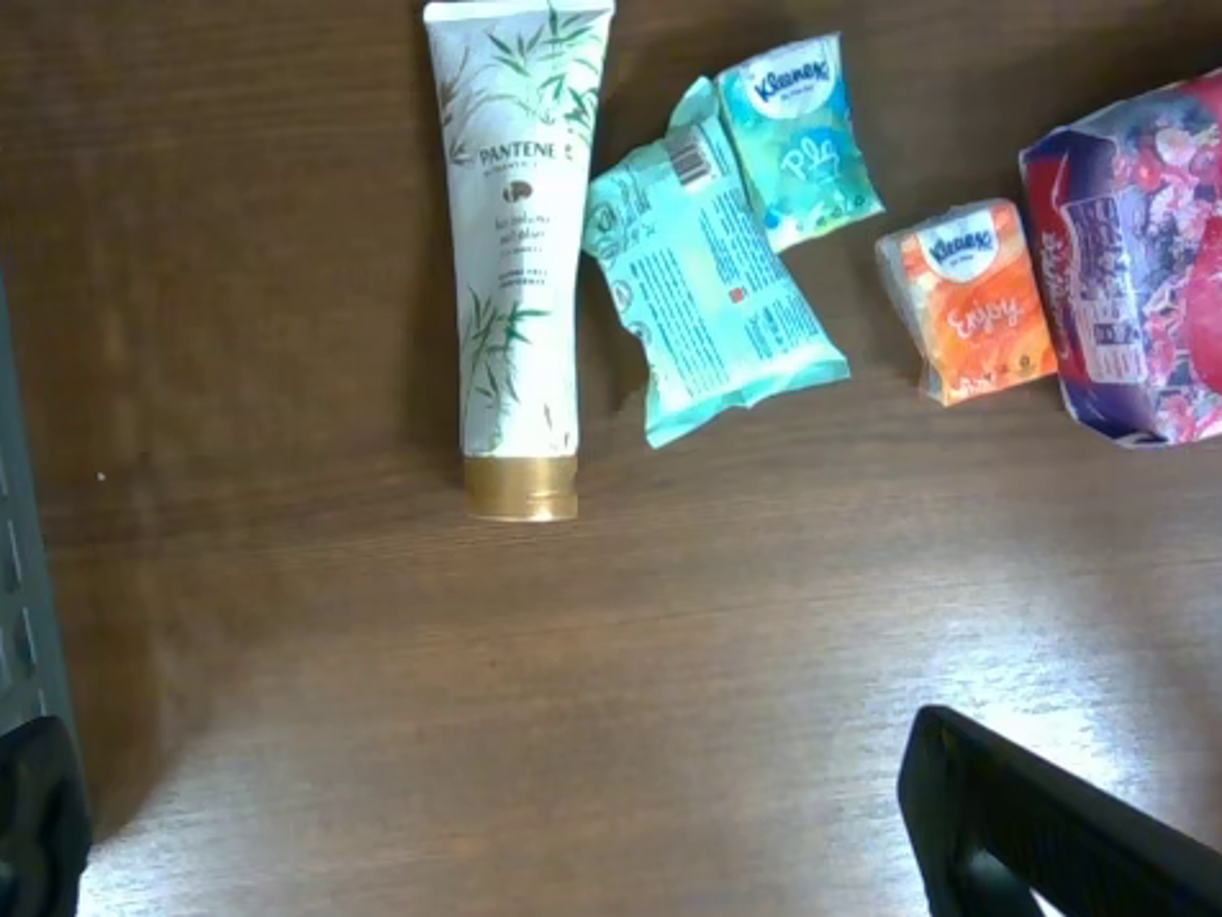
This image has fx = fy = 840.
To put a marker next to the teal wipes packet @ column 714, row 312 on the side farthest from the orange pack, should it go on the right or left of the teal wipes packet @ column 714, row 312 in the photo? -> left
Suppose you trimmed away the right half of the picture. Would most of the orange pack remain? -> no
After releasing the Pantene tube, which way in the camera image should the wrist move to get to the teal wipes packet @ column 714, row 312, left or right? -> right
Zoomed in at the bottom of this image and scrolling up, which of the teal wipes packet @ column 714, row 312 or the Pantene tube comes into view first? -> the teal wipes packet
